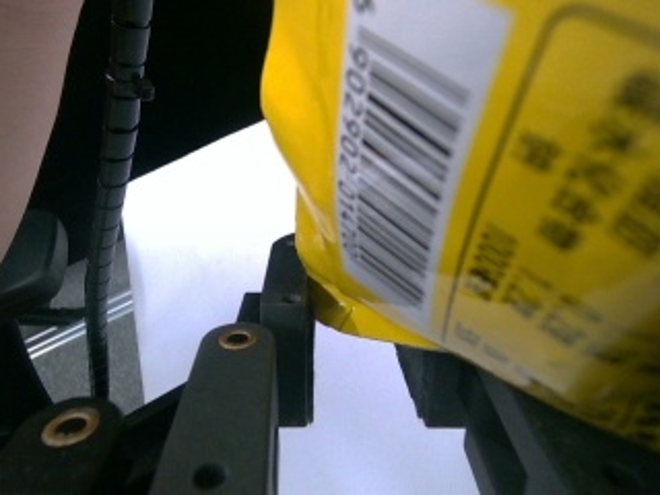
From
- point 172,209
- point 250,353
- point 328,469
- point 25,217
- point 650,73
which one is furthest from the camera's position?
point 172,209

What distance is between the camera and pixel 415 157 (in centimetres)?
6.6

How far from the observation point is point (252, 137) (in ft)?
1.26

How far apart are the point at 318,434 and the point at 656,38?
0.20 m

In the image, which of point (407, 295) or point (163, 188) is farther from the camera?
point (163, 188)

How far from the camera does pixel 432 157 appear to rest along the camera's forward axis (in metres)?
0.06

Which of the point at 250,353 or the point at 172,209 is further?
the point at 172,209

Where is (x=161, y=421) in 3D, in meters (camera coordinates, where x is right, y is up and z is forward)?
(-0.026, -0.027, 0.068)

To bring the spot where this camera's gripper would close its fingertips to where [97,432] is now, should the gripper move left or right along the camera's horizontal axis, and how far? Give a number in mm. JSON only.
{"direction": "left", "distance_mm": 36}

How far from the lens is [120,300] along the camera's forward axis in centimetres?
122.4

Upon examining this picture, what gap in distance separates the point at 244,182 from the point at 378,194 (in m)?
0.29

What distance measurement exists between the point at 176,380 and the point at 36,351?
3.821ft

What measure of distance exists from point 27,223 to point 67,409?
0.861ft

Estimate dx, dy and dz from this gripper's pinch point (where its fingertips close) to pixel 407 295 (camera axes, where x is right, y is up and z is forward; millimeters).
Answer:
(8, -2, -32)

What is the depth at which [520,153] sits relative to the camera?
0.183 feet

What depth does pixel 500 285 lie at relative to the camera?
6.5cm

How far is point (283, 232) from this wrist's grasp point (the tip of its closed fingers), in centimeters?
19.0

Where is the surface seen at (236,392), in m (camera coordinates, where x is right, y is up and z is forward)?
(-0.013, -0.020, 0.063)

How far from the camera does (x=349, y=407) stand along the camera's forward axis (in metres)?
0.21

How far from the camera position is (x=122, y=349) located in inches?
43.85

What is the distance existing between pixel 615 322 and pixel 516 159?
0.02m

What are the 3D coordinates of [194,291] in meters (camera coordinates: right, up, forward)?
(-0.086, -0.028, 0.283)

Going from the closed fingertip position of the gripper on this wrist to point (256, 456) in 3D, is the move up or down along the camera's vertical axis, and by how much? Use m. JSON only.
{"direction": "down", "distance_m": 0.018}

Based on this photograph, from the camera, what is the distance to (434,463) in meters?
0.18

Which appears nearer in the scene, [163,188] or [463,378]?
[463,378]

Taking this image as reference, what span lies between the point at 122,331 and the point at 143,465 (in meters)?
1.22

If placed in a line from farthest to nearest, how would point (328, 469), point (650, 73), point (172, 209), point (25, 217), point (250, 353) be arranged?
point (172, 209) → point (25, 217) → point (328, 469) → point (250, 353) → point (650, 73)
